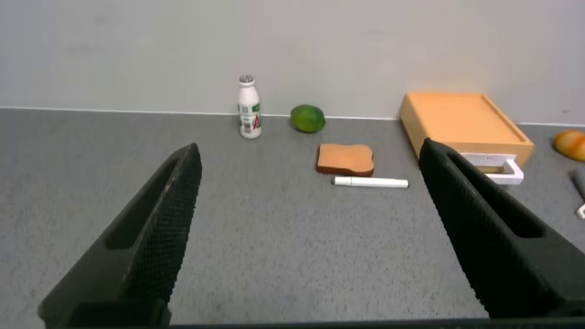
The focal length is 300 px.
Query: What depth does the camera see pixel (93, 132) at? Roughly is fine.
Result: I'd estimate 73 cm.
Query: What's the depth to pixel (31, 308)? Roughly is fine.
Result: Roughly 40 cm from the viewpoint.
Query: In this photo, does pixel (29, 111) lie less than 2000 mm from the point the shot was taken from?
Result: Yep
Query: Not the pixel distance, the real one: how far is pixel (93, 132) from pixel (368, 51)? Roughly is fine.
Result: 70 cm or so.
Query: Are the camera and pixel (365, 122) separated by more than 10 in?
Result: Yep
